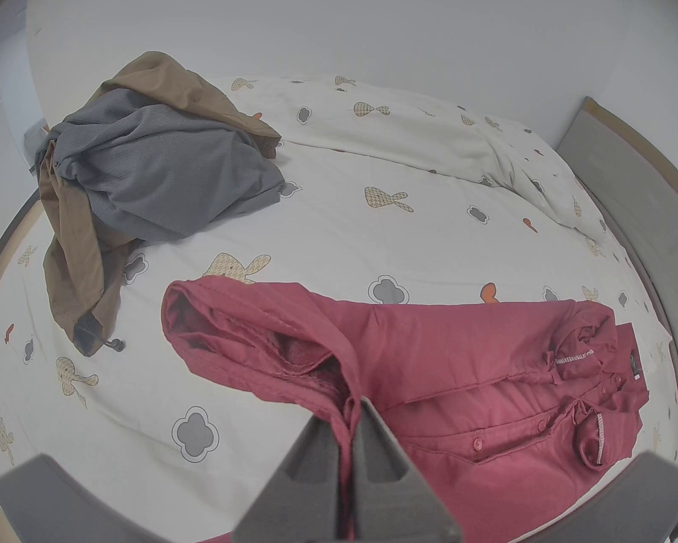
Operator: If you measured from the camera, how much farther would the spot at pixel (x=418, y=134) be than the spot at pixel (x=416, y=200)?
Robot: 6 cm.
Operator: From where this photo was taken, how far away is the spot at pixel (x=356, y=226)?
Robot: 30 cm.
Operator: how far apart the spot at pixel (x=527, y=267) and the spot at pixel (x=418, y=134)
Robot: 35 cm.
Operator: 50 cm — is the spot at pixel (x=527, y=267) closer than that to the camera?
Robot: Yes.
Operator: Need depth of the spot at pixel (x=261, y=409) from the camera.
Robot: 16 cm.
